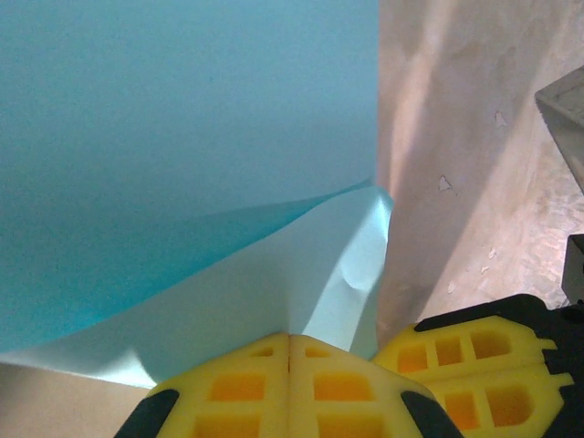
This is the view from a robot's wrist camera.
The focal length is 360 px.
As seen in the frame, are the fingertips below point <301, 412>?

no

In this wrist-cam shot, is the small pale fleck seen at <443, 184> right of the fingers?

yes

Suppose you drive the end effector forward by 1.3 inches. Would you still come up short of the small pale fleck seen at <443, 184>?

yes

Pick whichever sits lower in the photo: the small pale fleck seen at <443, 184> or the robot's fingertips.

the robot's fingertips

